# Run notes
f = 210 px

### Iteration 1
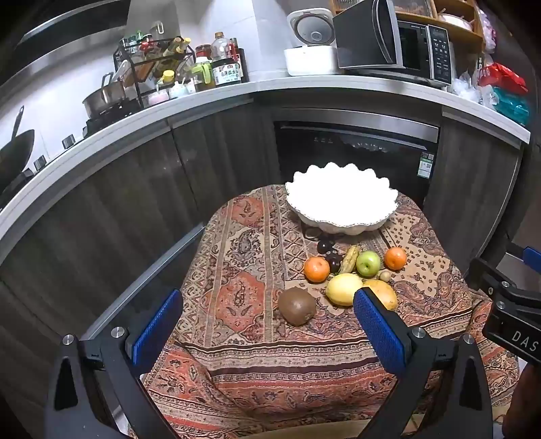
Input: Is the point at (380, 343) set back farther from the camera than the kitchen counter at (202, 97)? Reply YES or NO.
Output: NO
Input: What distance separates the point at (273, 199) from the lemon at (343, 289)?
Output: Roughly 14.7 inches in a straight line.
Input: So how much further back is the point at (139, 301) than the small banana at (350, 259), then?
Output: Close to 5.5 inches.
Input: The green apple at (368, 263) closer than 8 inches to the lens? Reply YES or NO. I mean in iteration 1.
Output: NO

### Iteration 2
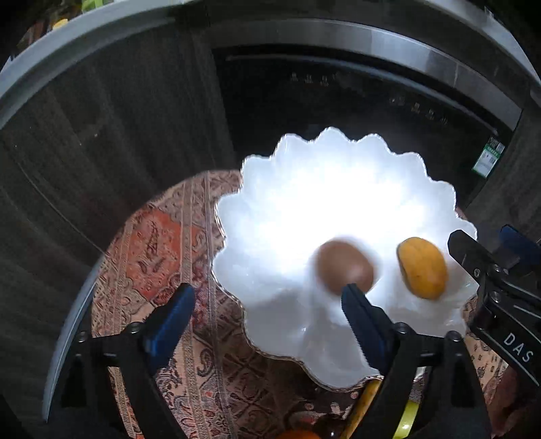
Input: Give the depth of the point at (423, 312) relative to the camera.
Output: 6.4 inches from the camera.
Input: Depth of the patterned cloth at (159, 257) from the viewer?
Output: Close to 9.6 inches.
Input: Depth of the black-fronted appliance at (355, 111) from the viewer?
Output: It's roughly 11.8 inches from the lens.

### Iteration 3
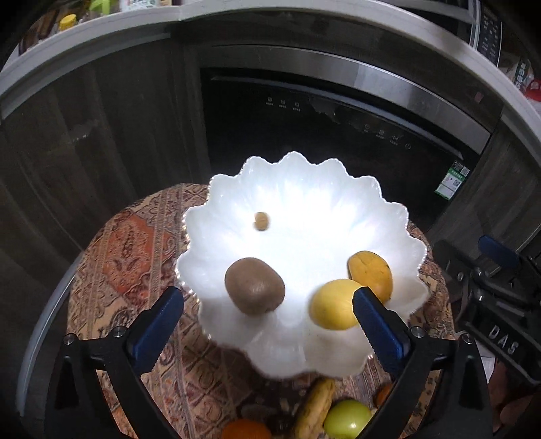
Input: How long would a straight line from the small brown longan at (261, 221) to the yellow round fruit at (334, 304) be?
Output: 5.8 inches or so.
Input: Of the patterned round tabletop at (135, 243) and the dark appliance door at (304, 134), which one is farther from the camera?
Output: The dark appliance door, by depth.
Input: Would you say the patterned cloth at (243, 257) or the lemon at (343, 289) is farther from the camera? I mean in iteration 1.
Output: the patterned cloth
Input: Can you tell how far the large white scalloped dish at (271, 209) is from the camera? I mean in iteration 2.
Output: That's 9.1 inches.
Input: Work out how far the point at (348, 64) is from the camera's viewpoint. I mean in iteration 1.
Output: Close to 21.0 inches.
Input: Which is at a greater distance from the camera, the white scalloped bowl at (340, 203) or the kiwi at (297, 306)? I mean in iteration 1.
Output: The farther one is the white scalloped bowl.
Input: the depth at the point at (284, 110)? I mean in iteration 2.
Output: Around 14.5 inches.
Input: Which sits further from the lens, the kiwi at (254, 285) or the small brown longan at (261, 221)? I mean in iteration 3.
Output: The small brown longan is the farther one.
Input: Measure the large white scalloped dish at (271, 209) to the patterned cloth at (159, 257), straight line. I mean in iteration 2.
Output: 6.1 inches
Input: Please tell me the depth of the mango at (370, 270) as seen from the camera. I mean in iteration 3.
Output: 8.5 inches from the camera.
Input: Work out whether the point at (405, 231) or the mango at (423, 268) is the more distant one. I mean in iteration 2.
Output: The point at (405, 231), it's more distant.
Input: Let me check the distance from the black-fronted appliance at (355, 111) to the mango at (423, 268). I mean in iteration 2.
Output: About 11.1 inches.
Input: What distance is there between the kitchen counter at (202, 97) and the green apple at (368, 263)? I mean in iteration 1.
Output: The distance is about 22.8 inches.
